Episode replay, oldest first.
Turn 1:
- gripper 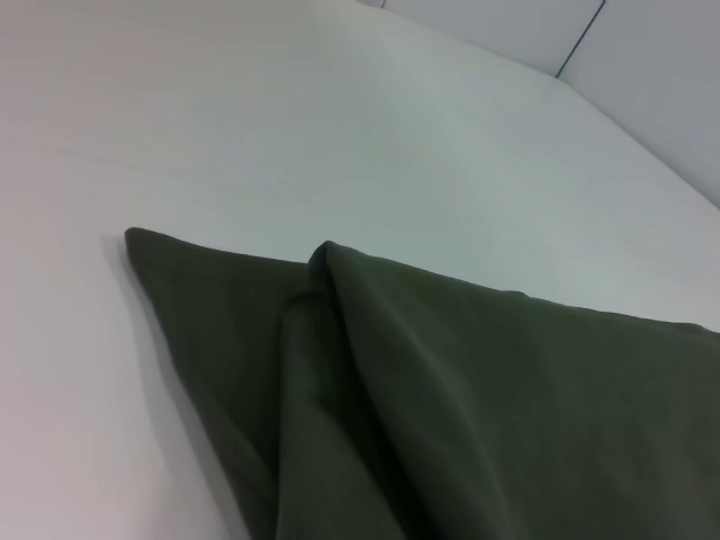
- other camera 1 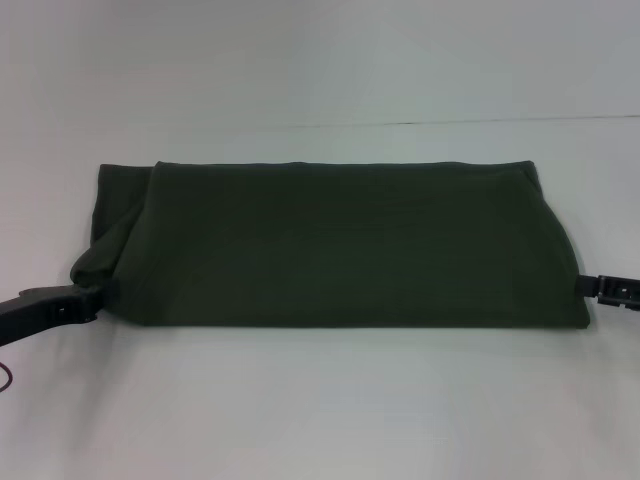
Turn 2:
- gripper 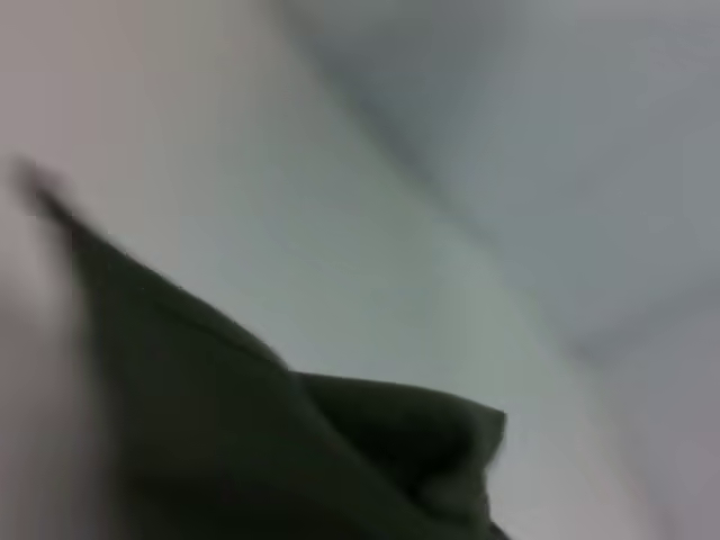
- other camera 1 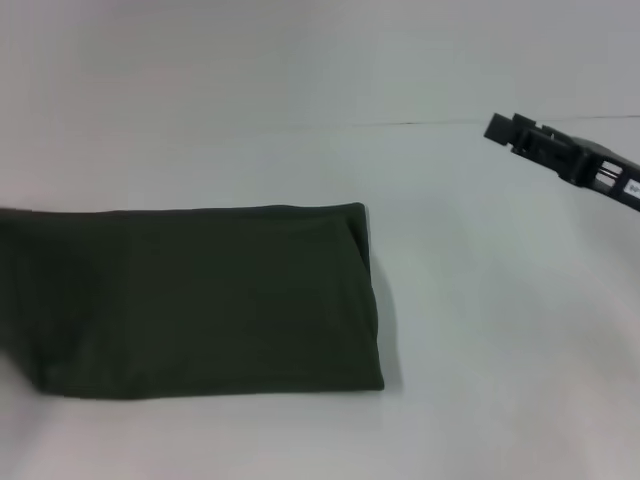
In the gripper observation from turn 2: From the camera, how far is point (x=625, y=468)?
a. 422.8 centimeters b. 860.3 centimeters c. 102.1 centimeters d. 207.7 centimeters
c
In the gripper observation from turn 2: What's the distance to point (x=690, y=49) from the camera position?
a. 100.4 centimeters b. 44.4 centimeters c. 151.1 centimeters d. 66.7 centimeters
a
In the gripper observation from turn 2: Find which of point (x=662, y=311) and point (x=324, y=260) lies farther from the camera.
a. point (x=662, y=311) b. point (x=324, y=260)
a
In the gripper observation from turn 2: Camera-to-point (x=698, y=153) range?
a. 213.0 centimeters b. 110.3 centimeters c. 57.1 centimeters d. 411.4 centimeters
b
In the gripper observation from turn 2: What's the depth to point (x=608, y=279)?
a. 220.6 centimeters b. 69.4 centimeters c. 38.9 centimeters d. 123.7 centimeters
d
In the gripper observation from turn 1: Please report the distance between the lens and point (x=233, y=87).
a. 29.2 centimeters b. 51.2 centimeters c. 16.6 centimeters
b
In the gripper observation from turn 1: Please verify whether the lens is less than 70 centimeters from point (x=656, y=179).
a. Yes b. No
b
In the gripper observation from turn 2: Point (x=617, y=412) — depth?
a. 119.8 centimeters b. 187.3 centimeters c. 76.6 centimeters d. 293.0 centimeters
a
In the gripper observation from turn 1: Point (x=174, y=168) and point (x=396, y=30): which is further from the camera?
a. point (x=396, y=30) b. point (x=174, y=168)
a
